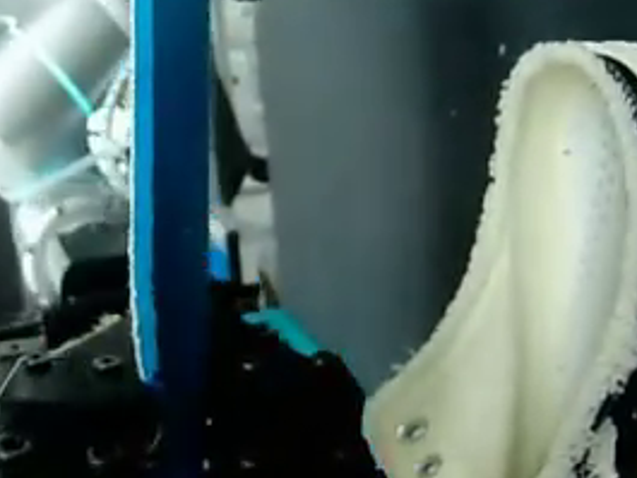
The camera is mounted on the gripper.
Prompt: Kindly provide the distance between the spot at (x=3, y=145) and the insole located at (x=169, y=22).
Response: 31 cm

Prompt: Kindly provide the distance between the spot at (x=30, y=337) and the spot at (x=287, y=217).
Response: 44 cm

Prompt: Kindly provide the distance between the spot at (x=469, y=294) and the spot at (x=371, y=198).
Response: 23 cm

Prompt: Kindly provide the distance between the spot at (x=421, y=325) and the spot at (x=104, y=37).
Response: 30 cm

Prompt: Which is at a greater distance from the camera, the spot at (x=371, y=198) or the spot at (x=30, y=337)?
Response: the spot at (x=371, y=198)

